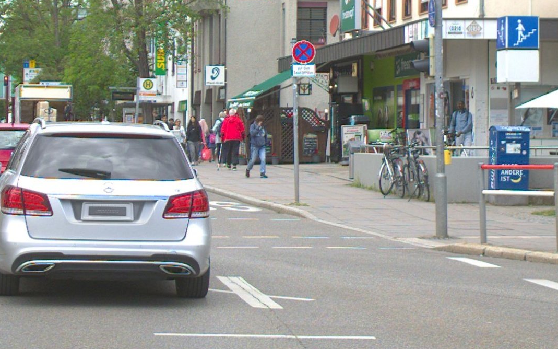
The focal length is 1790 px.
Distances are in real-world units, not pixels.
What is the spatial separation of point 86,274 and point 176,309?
2.47 ft

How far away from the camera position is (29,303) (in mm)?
13929

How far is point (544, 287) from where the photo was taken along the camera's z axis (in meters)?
16.5

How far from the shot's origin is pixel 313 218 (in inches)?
1095

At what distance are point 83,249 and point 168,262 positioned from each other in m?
0.67

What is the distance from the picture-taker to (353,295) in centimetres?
1514

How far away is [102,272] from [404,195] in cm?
2063

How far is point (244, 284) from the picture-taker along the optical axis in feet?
52.7

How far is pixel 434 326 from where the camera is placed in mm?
12883

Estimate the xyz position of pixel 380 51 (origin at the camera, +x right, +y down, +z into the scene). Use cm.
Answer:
(338, -403, 5940)

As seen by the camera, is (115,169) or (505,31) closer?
(115,169)

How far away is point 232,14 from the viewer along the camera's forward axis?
78830 millimetres

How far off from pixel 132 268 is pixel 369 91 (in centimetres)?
4974

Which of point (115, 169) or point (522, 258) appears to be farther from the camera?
point (522, 258)

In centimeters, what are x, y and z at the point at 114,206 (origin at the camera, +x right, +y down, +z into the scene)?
(-126, 24, 1370)

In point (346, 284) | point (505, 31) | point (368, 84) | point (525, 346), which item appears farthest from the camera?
point (368, 84)

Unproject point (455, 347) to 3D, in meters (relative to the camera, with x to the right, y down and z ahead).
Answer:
(1.15, 1.12, 11.78)

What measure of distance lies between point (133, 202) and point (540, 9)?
34.0m

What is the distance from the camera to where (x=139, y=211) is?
13737 mm

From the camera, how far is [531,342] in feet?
39.8

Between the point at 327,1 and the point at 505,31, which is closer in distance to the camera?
the point at 505,31

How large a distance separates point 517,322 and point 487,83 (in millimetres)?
33306

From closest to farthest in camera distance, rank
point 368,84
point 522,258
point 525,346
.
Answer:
point 525,346 < point 522,258 < point 368,84
